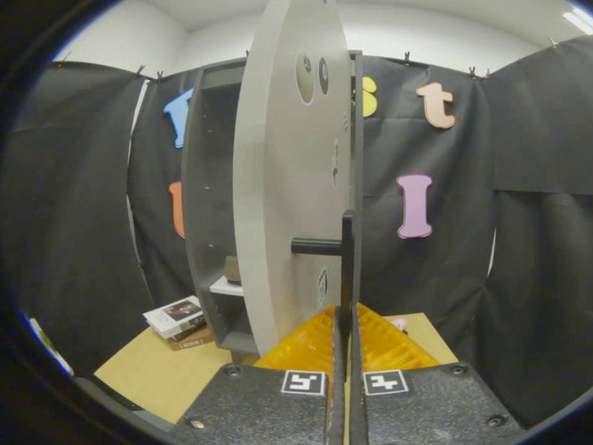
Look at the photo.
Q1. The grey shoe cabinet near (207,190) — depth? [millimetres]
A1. 552 millimetres

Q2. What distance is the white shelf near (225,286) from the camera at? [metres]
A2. 0.565 metres

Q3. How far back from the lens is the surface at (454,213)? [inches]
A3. 33.8 inches

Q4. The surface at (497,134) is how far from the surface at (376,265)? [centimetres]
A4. 89.6 centimetres

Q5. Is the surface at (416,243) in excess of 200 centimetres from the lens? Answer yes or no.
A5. no

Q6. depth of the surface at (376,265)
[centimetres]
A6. 96.7 centimetres

